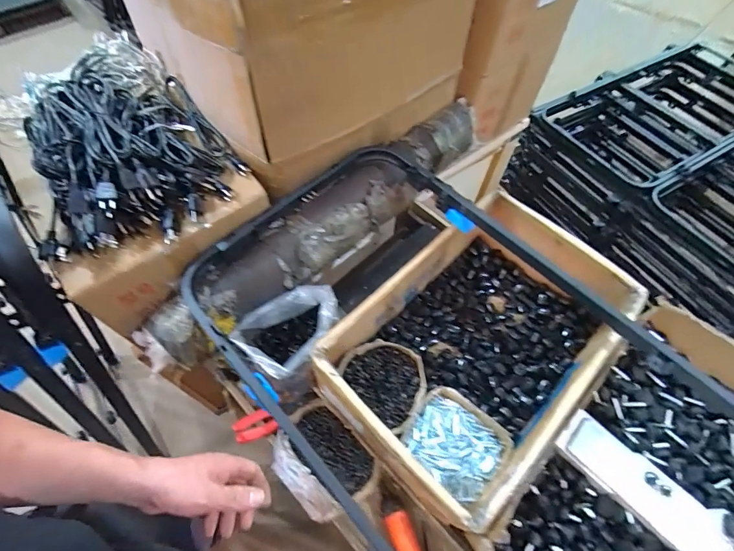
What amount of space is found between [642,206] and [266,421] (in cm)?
138.6

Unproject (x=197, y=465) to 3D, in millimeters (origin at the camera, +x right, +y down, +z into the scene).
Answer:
(-201, 225, 451)

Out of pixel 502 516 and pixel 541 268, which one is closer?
pixel 502 516

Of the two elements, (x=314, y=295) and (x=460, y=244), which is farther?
(x=460, y=244)

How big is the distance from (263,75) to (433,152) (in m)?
0.406

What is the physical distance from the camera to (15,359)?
1.925 feet

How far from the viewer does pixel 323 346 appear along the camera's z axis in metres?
0.617

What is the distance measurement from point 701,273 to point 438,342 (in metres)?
1.043

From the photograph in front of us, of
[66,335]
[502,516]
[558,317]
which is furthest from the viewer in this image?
[558,317]

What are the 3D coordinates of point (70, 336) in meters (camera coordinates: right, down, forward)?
(-0.493, 0.102, 0.635)

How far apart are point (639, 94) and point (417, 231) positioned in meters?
1.531

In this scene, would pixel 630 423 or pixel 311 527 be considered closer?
pixel 630 423

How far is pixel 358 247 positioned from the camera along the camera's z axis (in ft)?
3.897

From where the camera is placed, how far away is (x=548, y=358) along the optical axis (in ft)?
2.484

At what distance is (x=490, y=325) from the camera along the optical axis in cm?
81.8

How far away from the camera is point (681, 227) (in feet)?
4.017

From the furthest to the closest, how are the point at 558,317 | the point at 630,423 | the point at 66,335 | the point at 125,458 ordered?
the point at 558,317
the point at 630,423
the point at 66,335
the point at 125,458

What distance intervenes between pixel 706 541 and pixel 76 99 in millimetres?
1254

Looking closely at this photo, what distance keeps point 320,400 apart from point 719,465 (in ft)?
2.326

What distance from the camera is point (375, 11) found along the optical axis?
0.600 meters

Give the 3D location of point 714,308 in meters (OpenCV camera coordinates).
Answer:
(1.121, 0.108, 1.230)

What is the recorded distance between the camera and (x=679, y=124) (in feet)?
5.922

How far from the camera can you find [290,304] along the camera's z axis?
702 mm
